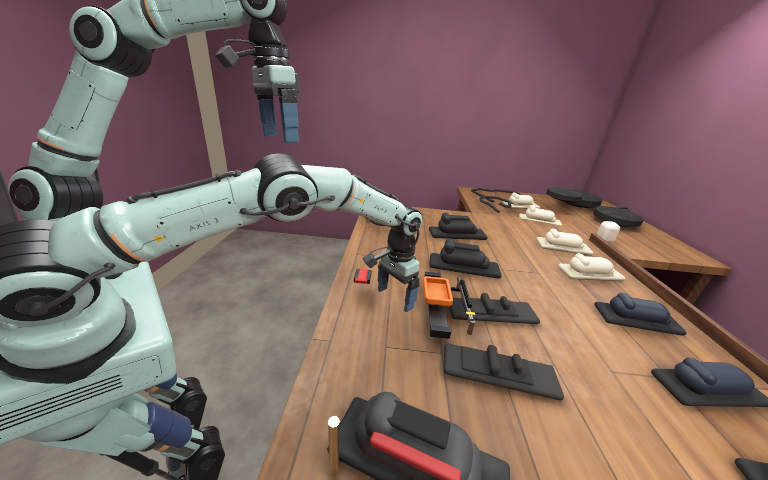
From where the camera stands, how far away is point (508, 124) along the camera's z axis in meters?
2.269

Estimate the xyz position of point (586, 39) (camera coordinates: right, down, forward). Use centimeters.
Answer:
(137.9, -136.6, 200.1)

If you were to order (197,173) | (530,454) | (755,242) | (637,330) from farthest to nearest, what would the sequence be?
(197,173)
(755,242)
(637,330)
(530,454)

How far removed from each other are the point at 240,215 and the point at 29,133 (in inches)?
67.07

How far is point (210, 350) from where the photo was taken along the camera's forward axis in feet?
5.093

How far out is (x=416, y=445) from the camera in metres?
0.452

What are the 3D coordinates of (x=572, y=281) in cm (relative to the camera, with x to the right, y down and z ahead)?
(69.8, 15.4, 108.8)

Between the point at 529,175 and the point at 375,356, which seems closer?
the point at 375,356

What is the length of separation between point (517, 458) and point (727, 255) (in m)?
1.615

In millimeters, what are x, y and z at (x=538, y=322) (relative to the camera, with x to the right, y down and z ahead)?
(447, 239, 850)

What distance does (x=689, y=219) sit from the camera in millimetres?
1550

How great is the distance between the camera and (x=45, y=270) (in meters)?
0.343

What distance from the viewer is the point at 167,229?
400 mm

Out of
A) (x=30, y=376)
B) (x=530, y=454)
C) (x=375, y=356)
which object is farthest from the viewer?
(x=375, y=356)

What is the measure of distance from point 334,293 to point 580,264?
2.978 feet

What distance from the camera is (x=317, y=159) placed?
249.0cm

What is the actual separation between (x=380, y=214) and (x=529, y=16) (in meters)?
2.215

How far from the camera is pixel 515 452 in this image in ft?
1.770

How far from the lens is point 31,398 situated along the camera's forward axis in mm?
412

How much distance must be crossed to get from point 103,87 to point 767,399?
1.535 meters

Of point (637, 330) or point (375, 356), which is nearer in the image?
point (375, 356)

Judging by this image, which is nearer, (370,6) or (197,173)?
(370,6)

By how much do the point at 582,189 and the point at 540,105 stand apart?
80.1cm
